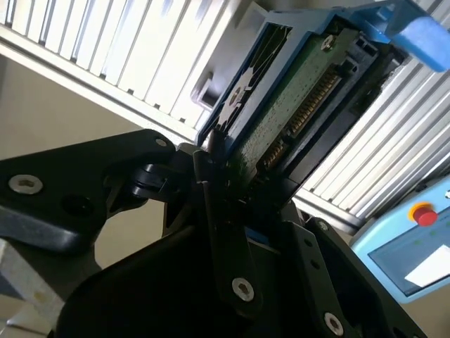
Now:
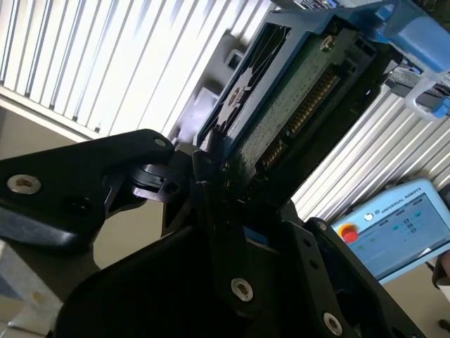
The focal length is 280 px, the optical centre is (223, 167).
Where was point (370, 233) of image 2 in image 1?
[446, 215]
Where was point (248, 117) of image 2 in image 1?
moved
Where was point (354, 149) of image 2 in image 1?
[438, 102]
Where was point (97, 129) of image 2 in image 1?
[102, 76]
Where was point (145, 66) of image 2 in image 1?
out of view
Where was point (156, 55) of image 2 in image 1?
out of view
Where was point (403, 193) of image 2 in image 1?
out of view
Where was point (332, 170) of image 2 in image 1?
[405, 131]
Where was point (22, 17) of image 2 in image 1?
out of view
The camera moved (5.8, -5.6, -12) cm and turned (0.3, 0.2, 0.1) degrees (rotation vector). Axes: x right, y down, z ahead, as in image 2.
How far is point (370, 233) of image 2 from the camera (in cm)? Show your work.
Match in image 1: (446, 215)
Lens distortion: small
Corrected for the turn = (446, 215) rotated by (-0.3, -0.2, -0.1) degrees = (445, 216)
Parallax in x = 445 - 370 = 75 px
Pixels from centre = 445 - 223 = 222 px
Depth = (focal length * move right - pixels from centre * move ahead) / parallax = (280 * 5.8 - 222 * (-12)) / 75 = (1624 - (-2664)) / 75 = 4288 / 75 = 57.2 cm
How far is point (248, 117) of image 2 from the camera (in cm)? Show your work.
Match in image 1: it moved, so can't triangulate
Depth ~ 12.6 cm
